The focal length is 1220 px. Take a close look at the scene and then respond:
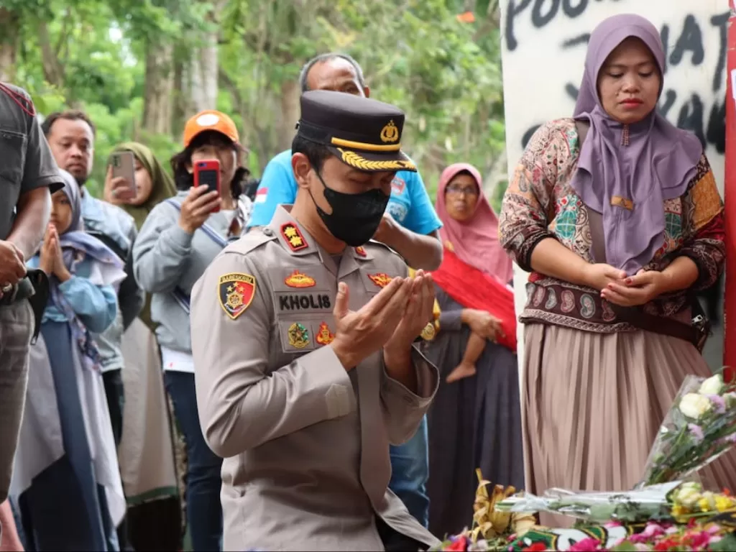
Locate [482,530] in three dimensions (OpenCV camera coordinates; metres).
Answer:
(0.26, 0.57, 2.72)

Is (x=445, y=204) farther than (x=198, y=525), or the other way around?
(x=445, y=204)

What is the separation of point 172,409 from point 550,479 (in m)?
2.67

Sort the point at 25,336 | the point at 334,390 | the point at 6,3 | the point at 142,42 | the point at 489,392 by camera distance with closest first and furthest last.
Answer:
1. the point at 334,390
2. the point at 25,336
3. the point at 489,392
4. the point at 6,3
5. the point at 142,42

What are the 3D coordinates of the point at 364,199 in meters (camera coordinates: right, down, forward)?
(-0.01, -0.19, 3.01)

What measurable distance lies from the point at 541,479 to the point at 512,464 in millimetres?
2466

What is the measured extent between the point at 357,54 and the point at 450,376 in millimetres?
7657

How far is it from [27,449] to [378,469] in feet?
8.70

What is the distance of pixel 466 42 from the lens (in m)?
13.9

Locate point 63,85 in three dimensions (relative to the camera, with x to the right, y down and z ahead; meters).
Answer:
(-3.07, -1.92, 12.32)

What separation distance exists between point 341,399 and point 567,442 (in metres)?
1.52

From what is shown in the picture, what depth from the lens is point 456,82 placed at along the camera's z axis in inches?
546

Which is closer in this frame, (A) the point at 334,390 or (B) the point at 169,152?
(A) the point at 334,390

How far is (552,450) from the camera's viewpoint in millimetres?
4168

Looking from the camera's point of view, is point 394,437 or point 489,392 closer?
point 394,437

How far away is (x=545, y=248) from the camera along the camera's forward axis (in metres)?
4.10

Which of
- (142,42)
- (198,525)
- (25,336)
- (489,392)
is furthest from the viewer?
(142,42)

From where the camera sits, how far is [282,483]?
2.88m

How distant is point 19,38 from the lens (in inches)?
384

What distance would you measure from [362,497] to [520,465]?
3.76 metres

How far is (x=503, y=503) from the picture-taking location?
259cm

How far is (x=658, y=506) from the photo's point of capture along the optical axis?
8.40ft

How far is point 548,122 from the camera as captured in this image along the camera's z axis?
4.40 m
